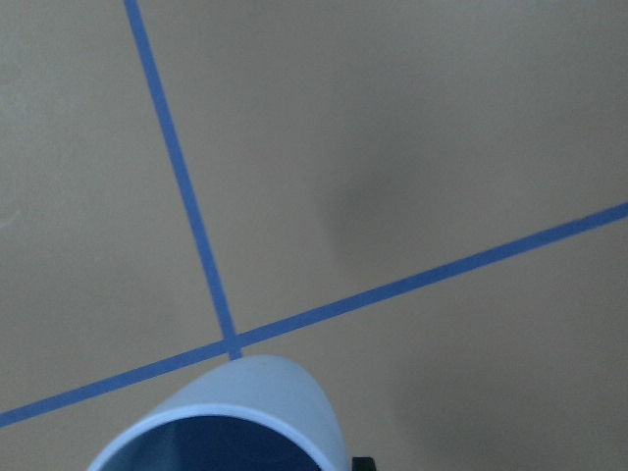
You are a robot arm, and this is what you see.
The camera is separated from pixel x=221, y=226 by 343 millimeters.
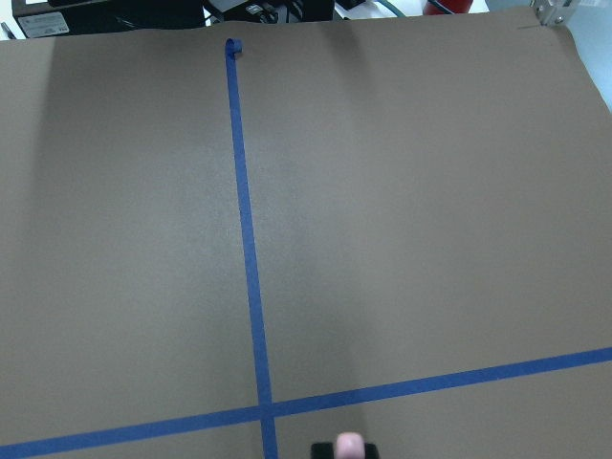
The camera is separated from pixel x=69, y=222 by 382 millimeters.
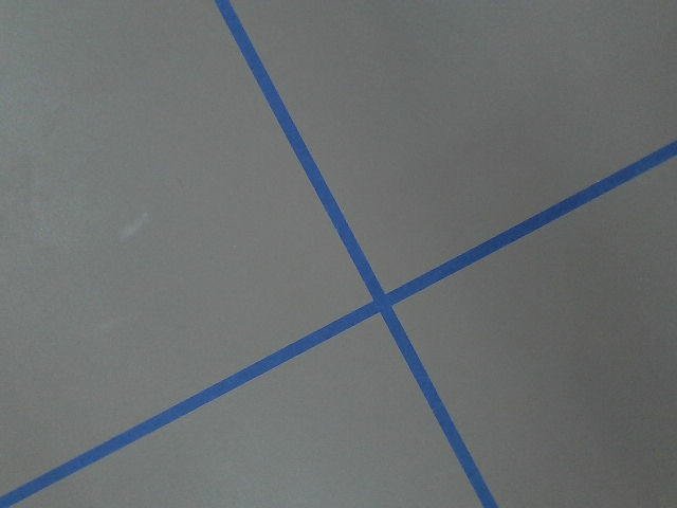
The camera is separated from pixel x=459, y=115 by 373 millimeters.
